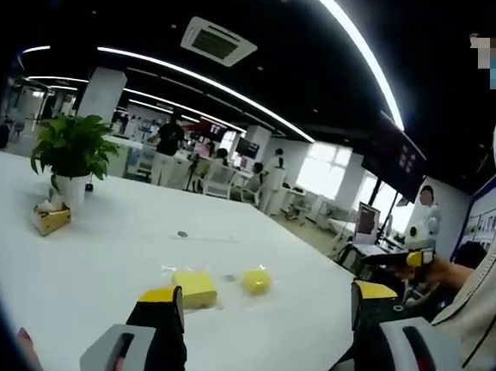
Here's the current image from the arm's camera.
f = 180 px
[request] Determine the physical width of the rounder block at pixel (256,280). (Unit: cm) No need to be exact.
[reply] 8
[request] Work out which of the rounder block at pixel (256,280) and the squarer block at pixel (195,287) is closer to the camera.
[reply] squarer block
